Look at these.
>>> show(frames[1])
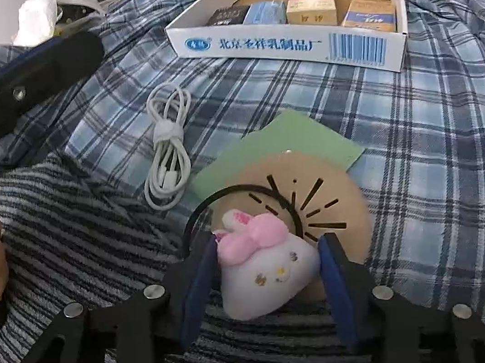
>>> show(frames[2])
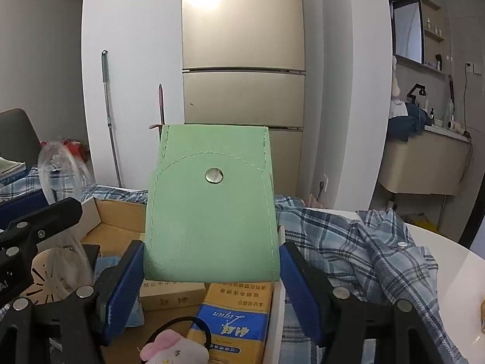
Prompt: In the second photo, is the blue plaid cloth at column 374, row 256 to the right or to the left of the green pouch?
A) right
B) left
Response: A) right

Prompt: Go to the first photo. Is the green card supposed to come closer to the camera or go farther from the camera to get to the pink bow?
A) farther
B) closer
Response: B) closer

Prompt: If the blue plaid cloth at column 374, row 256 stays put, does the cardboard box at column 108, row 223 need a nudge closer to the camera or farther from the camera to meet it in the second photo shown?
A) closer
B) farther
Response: A) closer

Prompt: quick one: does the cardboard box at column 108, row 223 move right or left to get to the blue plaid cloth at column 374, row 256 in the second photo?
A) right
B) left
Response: A) right

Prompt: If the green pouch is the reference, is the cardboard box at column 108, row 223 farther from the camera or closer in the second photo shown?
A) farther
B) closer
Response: A) farther

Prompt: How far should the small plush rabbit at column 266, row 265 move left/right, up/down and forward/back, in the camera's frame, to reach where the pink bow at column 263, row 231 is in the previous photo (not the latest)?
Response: Left: 1 mm, up: 11 mm, forward: 7 mm.

